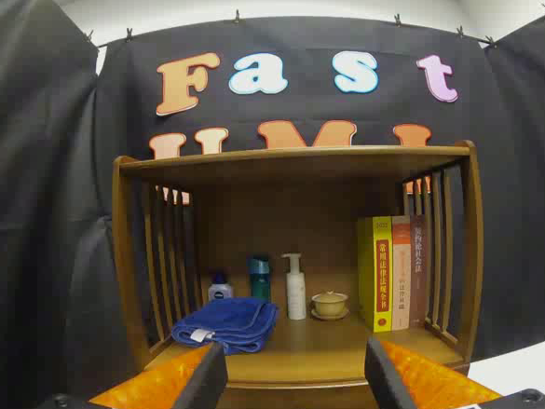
Measure how much further back the spot at (298, 240) is relative to the spot at (170, 334).
Answer:
22.6 centimeters
For this image, determine the depth of the spot at (259, 168).
Answer:
53.6 centimeters
How far is the spot at (298, 240) from the spot at (259, 168)?
Answer:
38.0 centimeters
Does the spot at (244, 251) or the spot at (350, 377) sit farther from the camera?
Answer:
The spot at (244, 251)
How far are the spot at (380, 189) and the spot at (244, 251) from each other?
Answer:
44.6 centimeters
how far is the spot at (350, 377) from the spot at (170, 334) in real life
Answer:
42.6 centimeters
Camera distance of the spot at (214, 215)?
Answer:
88.1 centimeters
